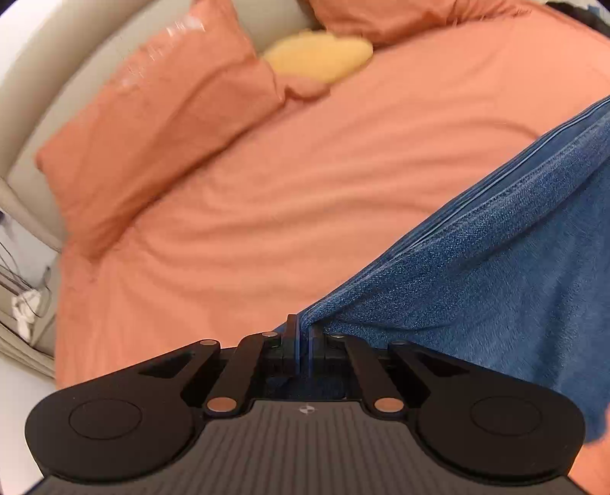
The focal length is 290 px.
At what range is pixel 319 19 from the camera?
47.3 cm

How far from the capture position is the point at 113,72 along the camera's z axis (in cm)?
44.6

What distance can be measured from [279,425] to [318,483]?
0.018 meters

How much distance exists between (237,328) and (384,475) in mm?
222

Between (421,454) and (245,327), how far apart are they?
216 millimetres

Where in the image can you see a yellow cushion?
[320, 57]

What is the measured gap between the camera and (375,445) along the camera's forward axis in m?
0.048

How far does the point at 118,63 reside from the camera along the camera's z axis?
43.9 centimetres

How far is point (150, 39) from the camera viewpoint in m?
0.426

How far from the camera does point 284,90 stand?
401 millimetres

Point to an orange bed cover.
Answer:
[305,171]

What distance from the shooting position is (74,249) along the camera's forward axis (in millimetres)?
494

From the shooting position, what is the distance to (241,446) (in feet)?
0.157

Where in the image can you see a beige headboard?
[38,95]

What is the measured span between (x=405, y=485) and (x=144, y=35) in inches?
30.19

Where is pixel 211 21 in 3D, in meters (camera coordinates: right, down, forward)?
(-0.198, -0.492, 0.423)

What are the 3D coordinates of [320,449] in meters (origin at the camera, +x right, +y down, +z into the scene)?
(0.003, 0.039, 0.048)
